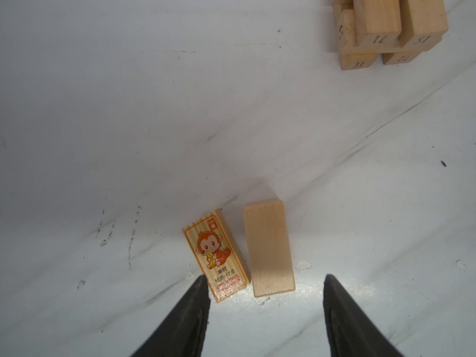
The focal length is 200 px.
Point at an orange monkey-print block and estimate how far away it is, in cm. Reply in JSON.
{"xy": [208, 236], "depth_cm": 15.3}
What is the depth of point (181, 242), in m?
0.167
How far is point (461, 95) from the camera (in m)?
0.179
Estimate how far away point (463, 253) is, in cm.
17.3
